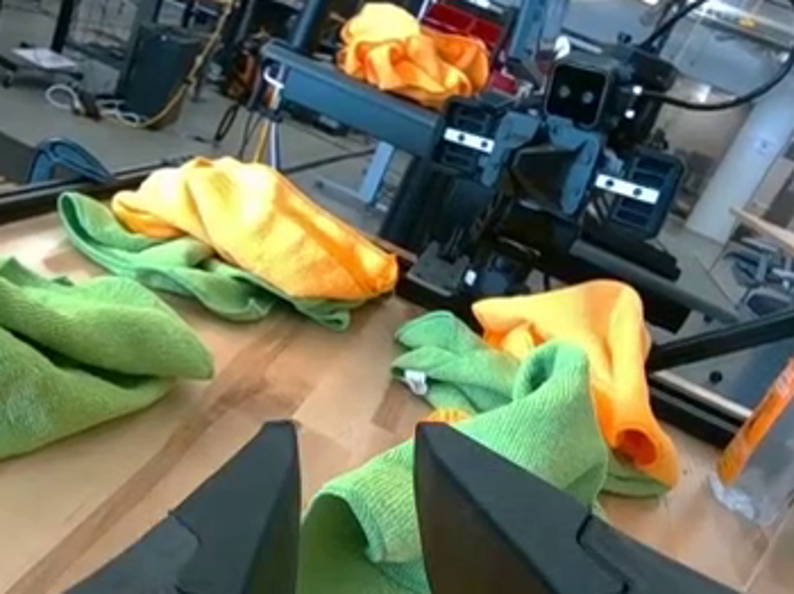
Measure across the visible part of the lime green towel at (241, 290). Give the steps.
Physical size ≈ 24.3 cm
Opposite edges: (63, 221), (344, 330)
Size in pixels = √((344 - 63)² + (330 - 221)²) = 301 px
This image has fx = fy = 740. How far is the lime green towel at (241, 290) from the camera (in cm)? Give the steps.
Depth = focal length × physical size / size in pixels = 740 × 24.3 / 301 = 59.7 cm
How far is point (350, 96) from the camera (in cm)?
108.2
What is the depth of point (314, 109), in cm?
112.7
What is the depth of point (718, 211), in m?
4.909
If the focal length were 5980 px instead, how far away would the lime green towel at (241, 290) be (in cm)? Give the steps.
Depth = focal length × physical size / size in pixels = 5980 × 24.3 / 301 = 482.8 cm
